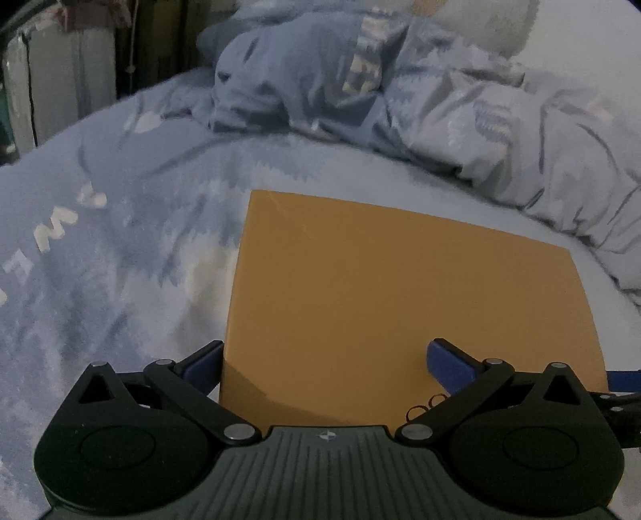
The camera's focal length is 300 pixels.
Between the spot at (x=299, y=329) and the spot at (x=480, y=135), the one that lies farther from the camera is the spot at (x=480, y=135).
From where the picture was taken, the spot at (x=235, y=403) is about 109 millimeters away.
Judging by eye, the spot at (x=496, y=367) is 87 millimeters from the camera.
Of the spot at (x=271, y=297) and the spot at (x=122, y=401), the more distant from the viewpoint is the spot at (x=271, y=297).
The spot at (x=181, y=165) lies at roughly 323 millimeters from the camera.
The distance separating the spot at (x=181, y=165) and the spot at (x=496, y=367) is roughly 378 millimeters.
